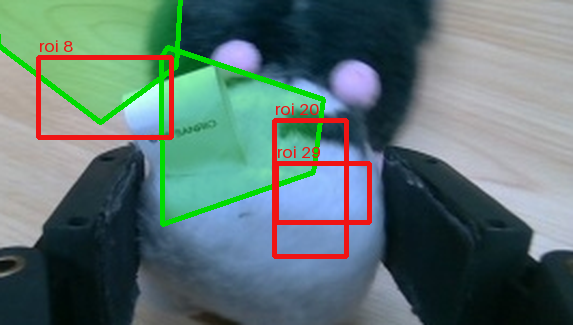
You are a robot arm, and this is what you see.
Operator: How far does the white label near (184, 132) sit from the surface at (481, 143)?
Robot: 10 centimeters
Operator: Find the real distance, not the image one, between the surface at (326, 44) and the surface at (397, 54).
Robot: 2 centimeters
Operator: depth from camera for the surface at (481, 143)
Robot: 15 centimeters
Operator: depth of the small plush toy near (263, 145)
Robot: 8 centimeters
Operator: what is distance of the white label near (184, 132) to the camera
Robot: 8 centimeters
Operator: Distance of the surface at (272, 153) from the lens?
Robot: 8 centimeters
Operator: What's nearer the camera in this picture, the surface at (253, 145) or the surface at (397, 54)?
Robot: the surface at (253, 145)
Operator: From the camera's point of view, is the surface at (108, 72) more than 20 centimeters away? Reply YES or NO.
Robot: NO
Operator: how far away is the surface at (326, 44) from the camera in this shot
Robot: 11 centimeters
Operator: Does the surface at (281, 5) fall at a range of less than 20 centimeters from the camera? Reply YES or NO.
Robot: YES
